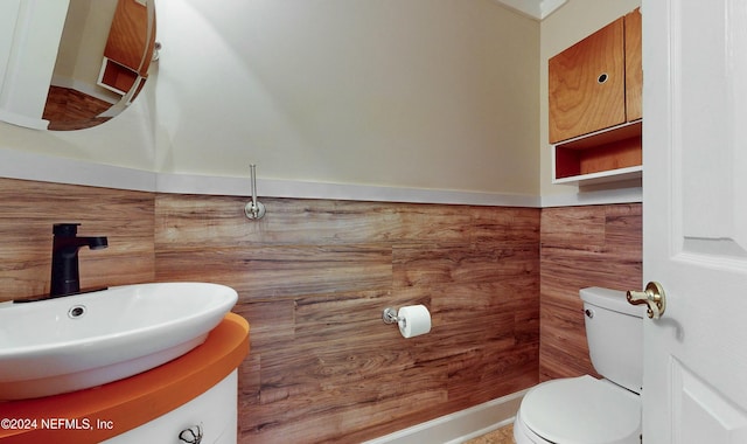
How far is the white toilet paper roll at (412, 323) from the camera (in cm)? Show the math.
Endpoints: (397, 321), (431, 321)
True span ≈ 14.1 cm
Apparent span = 431 − 397 = 34 px
Focal length ≈ 300 px
Distance from the camera = focal length × true span / apparent span = 300 × 14.1 / 34 = 124.4 cm
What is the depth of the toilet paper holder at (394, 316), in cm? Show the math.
Endpoints: (382, 318), (404, 318)
True span ≈ 9.7 cm
Apparent span = 404 − 382 = 22 px
Distance from the camera = focal length × true span / apparent span = 300 × 9.7 / 22 = 132.3 cm
